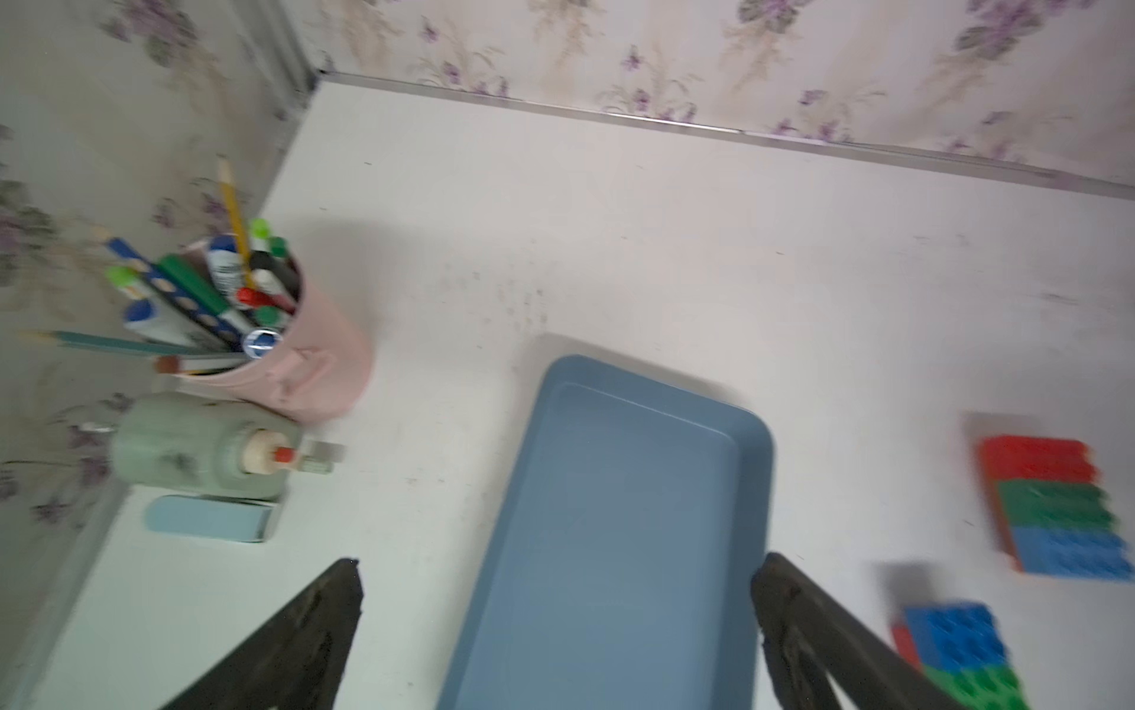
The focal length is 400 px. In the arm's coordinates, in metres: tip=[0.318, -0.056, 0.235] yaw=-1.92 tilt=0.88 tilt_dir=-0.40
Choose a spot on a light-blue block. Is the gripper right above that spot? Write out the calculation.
Light-blue block: pixel (209, 519)
Where the gripper would land: (543, 546)
Error right in the picture ≈ -0.225 m
Error up in the picture ≈ 0.018 m
Picture right, in the arm's axes = (cos(yaw), sin(yaw)) = (cos(-1.92), sin(-1.92)) = (-0.342, -0.940)
Picture up, in the arm's axes = (-sin(yaw), cos(yaw)) = (0.940, -0.342)
Move = error right × picture right + error up × picture up = -0.225 × (-0.342, -0.940) + 0.018 × (0.940, -0.342) = (0.094, 0.205) m
Target = tip + move = (0.318, -0.056) + (0.094, 0.205) = (0.412, 0.149) m
Distance to move = √(0.094² + 0.205²) = 0.226 m
Lined up (within 0.02 m)? 0.226 ≥ 0.02, so no
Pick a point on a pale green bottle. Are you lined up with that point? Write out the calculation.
Pale green bottle: pixel (185, 442)
Where the gripper would land: (543, 546)
Error right in the picture ≈ -0.215 m
Error up in the picture ≈ 0.056 m
Picture right, in the arm's axes = (cos(yaw), sin(yaw)) = (cos(-1.92), sin(-1.92)) = (-0.342, -0.940)
Picture up, in the arm's axes = (-sin(yaw), cos(yaw)) = (0.940, -0.342)
Move = error right × picture right + error up × picture up = -0.215 × (-0.342, -0.940) + 0.056 × (0.940, -0.342) = (0.126, 0.183) m
Target = tip + move = (0.318, -0.056) + (0.126, 0.183) = (0.444, 0.127) m
Distance to move = √(0.126² + 0.183²) = 0.222 m
Lined up (within 0.02 m)? 0.222 ≥ 0.02, so no
